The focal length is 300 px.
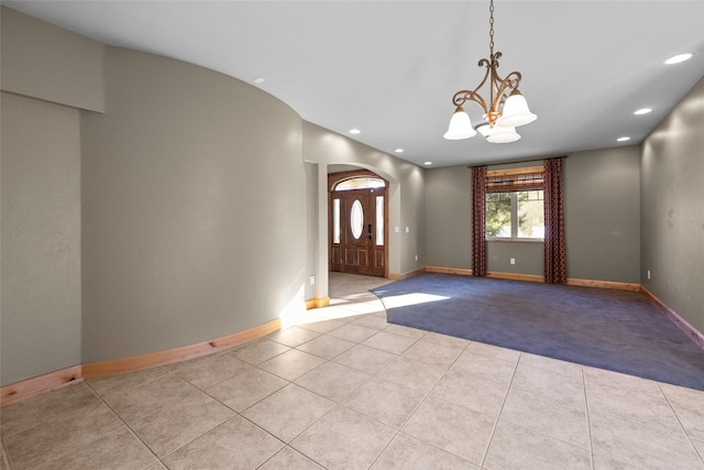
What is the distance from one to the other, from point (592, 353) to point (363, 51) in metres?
3.62

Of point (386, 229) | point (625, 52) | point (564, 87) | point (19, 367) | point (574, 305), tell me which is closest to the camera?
point (19, 367)

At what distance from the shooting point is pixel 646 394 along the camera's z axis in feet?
7.42

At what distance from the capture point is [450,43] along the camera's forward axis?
2.56 m

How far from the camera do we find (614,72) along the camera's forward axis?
303 centimetres

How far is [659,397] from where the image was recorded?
2217 millimetres

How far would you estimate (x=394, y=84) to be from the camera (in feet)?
10.8

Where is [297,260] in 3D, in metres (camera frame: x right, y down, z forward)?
(-0.75, 0.35, 4.16)

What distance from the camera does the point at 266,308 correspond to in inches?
141

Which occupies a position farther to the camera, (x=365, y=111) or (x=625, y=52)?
(x=365, y=111)

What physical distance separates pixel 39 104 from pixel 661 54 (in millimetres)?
5218

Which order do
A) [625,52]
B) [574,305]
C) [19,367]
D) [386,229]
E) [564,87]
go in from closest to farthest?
[19,367], [625,52], [564,87], [574,305], [386,229]

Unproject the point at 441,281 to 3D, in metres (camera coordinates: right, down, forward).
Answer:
(1.99, 1.02, 6.71)

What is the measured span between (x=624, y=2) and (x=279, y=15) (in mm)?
2418

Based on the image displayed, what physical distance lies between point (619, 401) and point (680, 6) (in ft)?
9.25

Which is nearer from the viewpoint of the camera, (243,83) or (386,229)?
(243,83)

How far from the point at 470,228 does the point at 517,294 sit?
7.63 feet

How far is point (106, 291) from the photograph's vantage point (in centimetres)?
256

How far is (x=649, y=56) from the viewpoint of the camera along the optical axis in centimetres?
276

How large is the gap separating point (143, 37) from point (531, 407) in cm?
410

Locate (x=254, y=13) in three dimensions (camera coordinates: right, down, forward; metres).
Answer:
(-0.71, -1.62, 2.22)

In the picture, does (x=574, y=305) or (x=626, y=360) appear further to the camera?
(x=574, y=305)

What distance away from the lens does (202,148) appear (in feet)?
9.78
